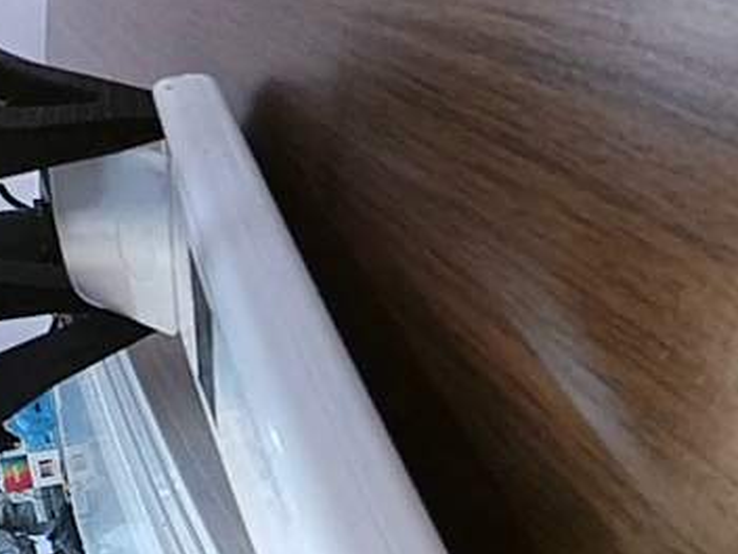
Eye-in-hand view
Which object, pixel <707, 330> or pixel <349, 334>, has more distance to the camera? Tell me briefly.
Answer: Pixel <349, 334>.
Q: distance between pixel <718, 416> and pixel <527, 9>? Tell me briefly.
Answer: Around 5.0 cm.
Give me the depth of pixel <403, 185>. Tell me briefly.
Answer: Pixel <403, 185> sits about 10.5 cm away.
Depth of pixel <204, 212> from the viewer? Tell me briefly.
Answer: Estimated at 11.6 cm.
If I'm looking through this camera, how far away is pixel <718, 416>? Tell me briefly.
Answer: Estimated at 6.2 cm.
